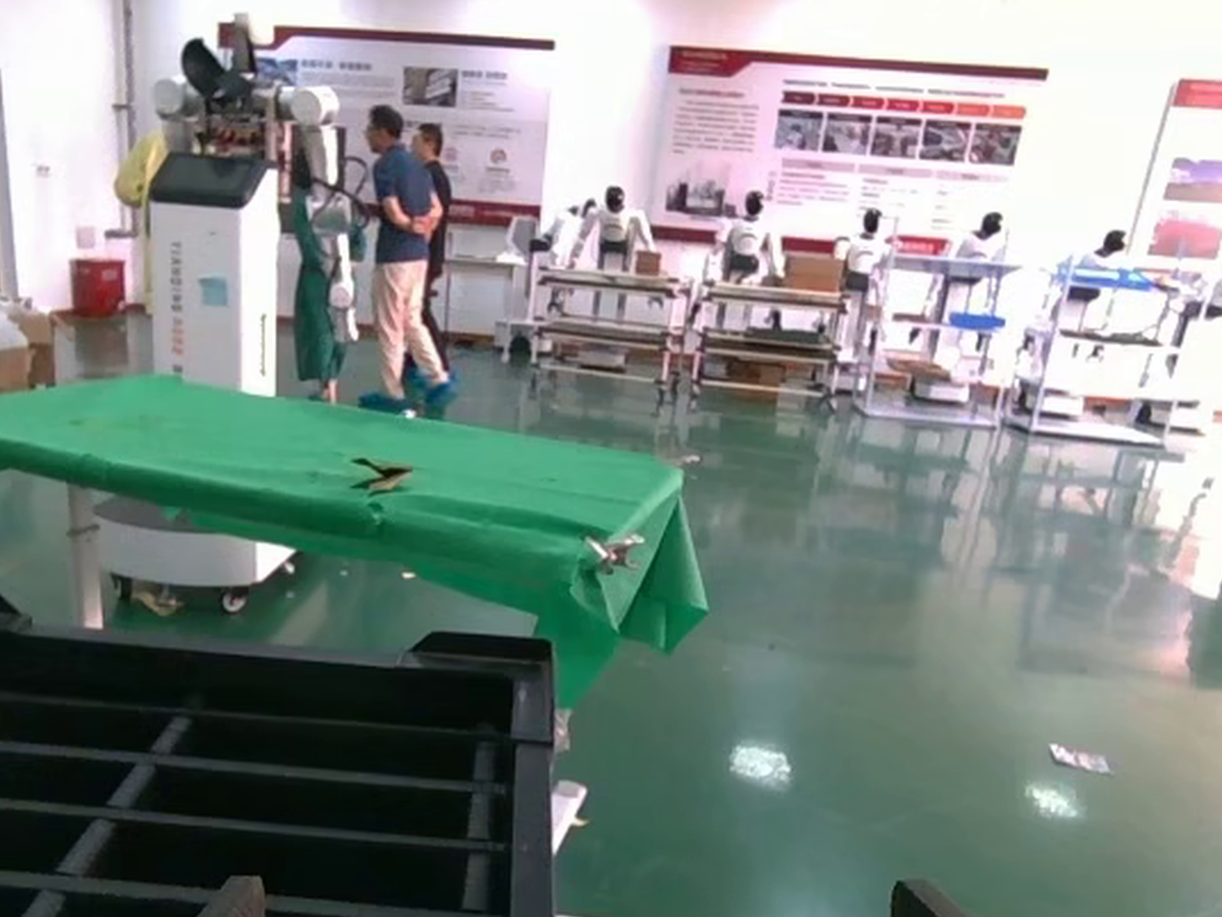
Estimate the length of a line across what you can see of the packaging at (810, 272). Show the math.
True span ≈ 35.5 cm
Edges: (785, 272), (842, 272)
Span in pixels = 842 − 785 = 57 px
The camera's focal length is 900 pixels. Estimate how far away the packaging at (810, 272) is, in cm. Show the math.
Depth = focal length × true span ÷ span in pixels = 900 × 35.5 ÷ 57 = 560.5 cm
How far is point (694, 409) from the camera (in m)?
5.540
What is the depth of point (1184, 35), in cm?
532.3
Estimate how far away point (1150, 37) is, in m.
5.363
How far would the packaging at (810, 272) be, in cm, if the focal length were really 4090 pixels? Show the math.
Depth = focal length × true span ÷ span in pixels = 4090 × 35.5 ÷ 57 = 2547.3 cm
